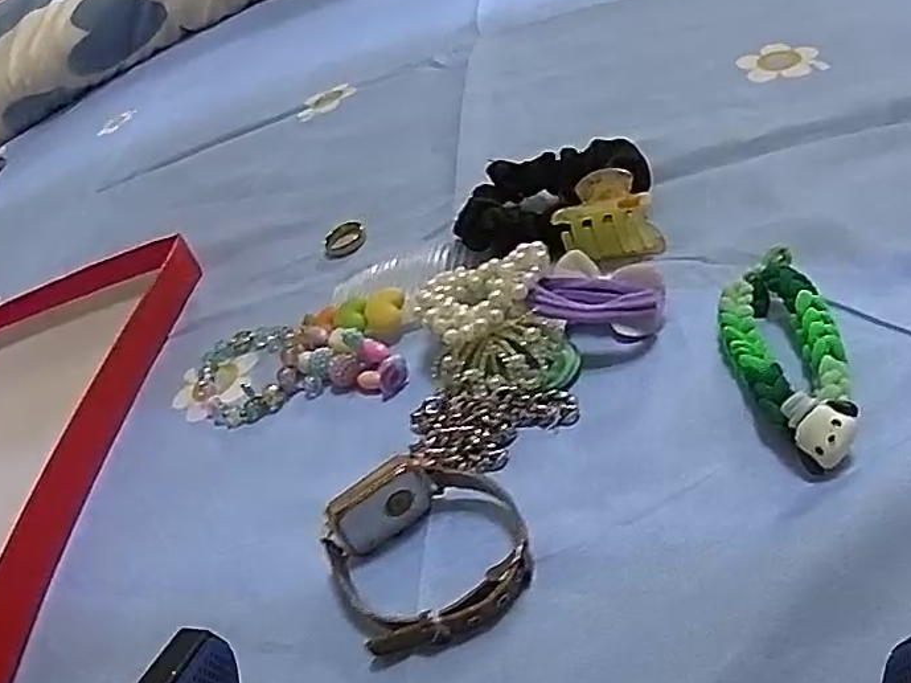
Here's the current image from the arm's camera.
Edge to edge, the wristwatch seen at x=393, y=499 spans 6.1cm.
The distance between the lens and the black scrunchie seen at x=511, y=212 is 34.3cm.
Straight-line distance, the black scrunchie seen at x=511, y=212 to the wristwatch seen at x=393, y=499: 14.7cm.
